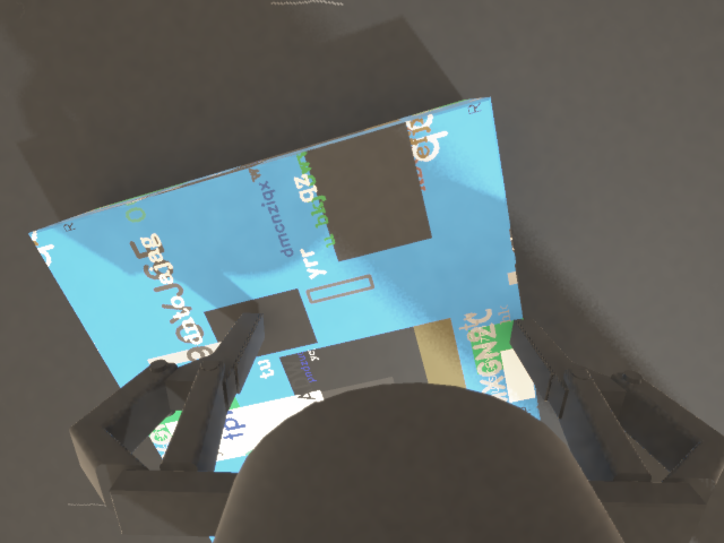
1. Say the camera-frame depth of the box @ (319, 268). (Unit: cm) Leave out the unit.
15.1
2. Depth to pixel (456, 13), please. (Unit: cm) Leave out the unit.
15.6
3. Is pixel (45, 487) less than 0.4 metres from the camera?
yes
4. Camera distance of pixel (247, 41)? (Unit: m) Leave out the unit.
0.161
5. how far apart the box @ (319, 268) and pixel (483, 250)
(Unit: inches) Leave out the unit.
2.3
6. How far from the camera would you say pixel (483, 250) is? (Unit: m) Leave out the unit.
0.146
